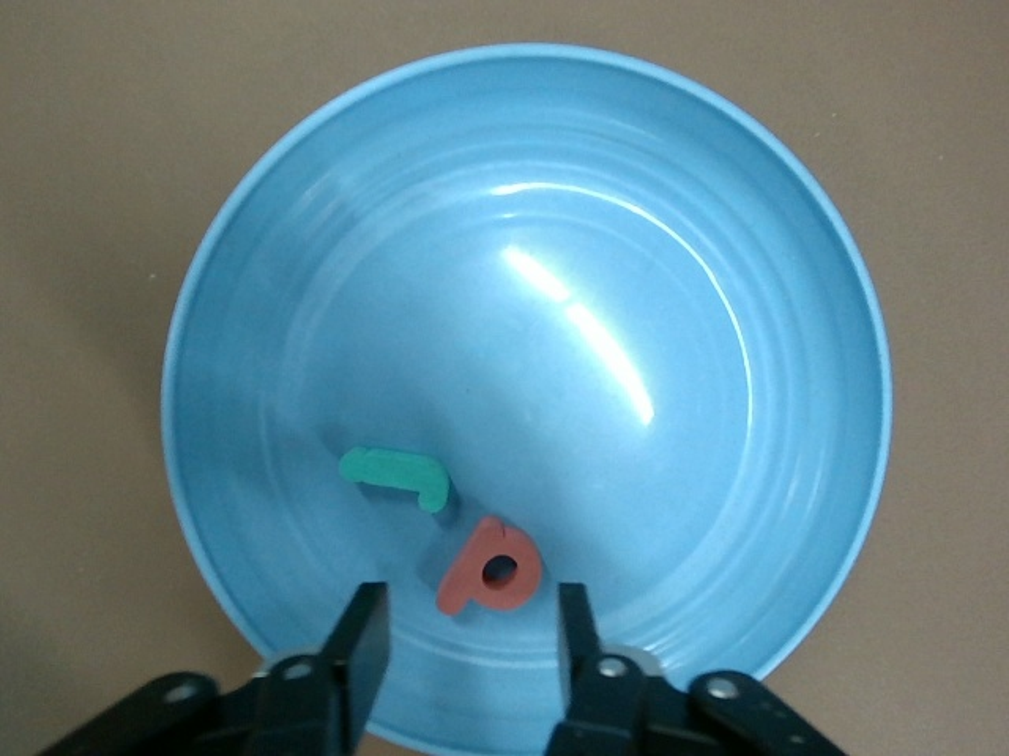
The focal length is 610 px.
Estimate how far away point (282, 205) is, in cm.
16.4
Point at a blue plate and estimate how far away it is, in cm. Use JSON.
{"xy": [533, 266], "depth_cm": 18.3}
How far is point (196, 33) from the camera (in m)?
0.177
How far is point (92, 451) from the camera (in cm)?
18.8
